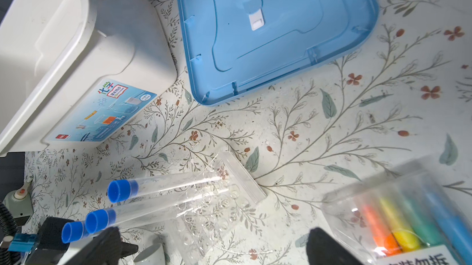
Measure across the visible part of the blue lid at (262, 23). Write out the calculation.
Actual size ≈ 27.3 cm
Endpoints: (183, 34), (378, 8)
Size in pixels = √((378 − 183)² + (34 − 8)²) = 197 px
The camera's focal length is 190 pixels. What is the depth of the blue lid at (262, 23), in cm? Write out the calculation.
Depth = focal length × actual size ÷ size in pixels = 190 × 27.3 ÷ 197 = 26.3 cm
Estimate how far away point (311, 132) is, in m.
0.231
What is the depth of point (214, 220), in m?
0.278
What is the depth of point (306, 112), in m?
0.237
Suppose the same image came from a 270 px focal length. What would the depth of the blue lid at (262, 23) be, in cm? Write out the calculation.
Depth = focal length × actual size ÷ size in pixels = 270 × 27.3 ÷ 197 = 37.4 cm
